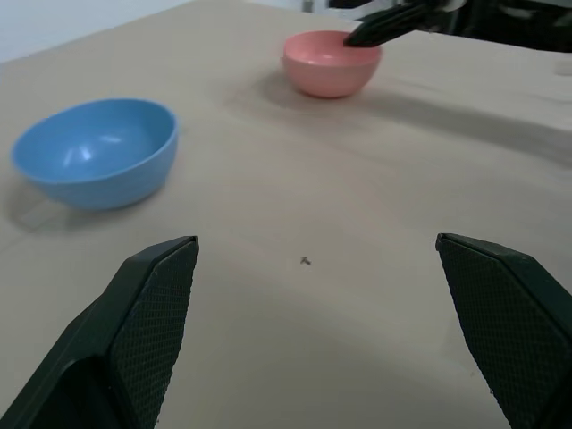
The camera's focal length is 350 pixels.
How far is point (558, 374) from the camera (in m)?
0.060
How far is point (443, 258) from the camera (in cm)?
10.0
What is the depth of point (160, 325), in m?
0.074
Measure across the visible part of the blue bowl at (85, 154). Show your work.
True size: about 12.9 cm
Edge pixels: (12, 154), (175, 154)
Size in pixels = 175 - 12 = 163 px
